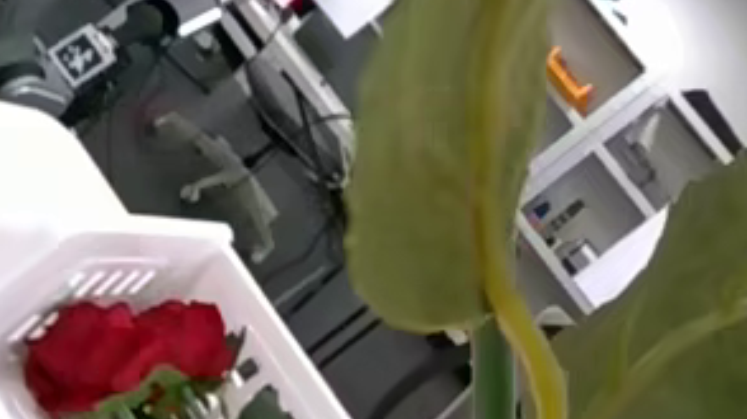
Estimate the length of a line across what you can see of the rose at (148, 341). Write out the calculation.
Real size: about 13.7 cm
Edge pixels: (26, 371), (221, 324)
Apparent size = sqrt((221 - 26)^2 + (371 - 324)^2) = 201 px
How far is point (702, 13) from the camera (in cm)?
589.2
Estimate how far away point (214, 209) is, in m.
3.743
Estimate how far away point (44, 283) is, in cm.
58.7
